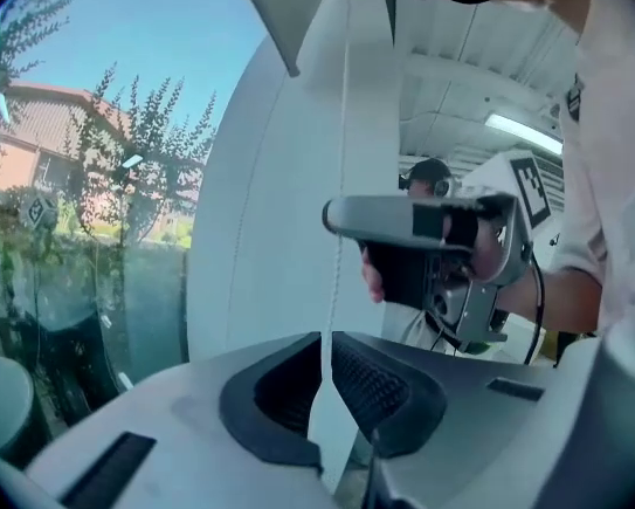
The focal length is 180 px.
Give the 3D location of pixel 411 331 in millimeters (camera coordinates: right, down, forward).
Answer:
(319, 269, 539)

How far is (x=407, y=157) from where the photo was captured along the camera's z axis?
201.1 centimetres

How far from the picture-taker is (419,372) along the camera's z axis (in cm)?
5.5

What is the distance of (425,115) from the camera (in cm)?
141.0

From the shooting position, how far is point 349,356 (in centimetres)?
8.3

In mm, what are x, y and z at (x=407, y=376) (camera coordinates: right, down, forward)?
(33, 46, 55)

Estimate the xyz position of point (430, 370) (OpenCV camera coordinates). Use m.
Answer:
(0.043, 0.045, 0.054)

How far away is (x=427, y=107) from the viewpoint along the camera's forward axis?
1294mm

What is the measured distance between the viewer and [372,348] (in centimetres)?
7.9

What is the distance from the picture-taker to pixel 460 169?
1.675 metres

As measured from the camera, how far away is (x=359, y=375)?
0.249ft

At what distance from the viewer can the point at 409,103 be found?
1320mm
